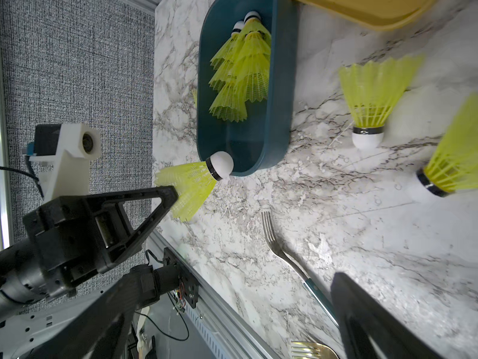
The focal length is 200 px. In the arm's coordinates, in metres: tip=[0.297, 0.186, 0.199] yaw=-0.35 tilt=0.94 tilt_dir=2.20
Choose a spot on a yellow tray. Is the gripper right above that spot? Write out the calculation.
Yellow tray: at (376, 14)
Spot straight below the gripper: (364, 225)
Error right in the picture ≈ 0.013 m
Error up in the picture ≈ 0.203 m
Picture right, in the arm's axes = (cos(yaw), sin(yaw)) = (cos(-0.35), sin(-0.35)) = (0.939, -0.343)
Picture up, in the arm's axes = (-sin(yaw), cos(yaw)) = (0.343, 0.939)
Move = error right * picture right + error up * picture up = 0.013 * (0.939, -0.343) + 0.203 * (0.343, 0.939) = (0.082, 0.186) m
New position = tip + move = (0.297, 0.186) + (0.082, 0.186) = (0.379, 0.372) m
Distance to move = sqrt(0.082^2 + 0.186^2) = 0.203 m
Lined up (within 0.02 m)? 0.203 >= 0.02, so no
